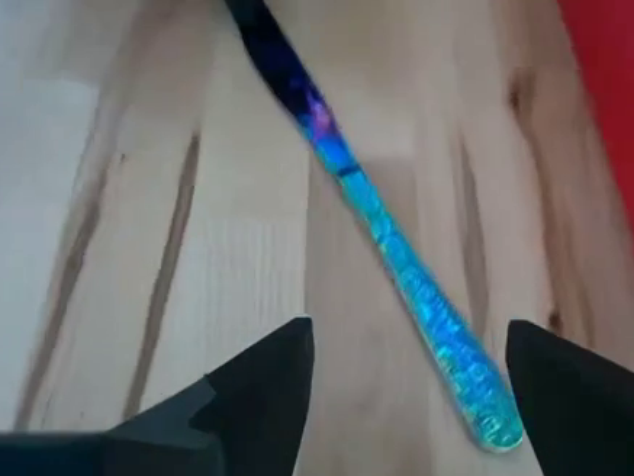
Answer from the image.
<question>I want to touch the iridescent blue knife. How should I move, in my own frame? No need to be exact.</question>
<answer>right: 3 cm / down: 4 cm / forward: 4 cm</answer>
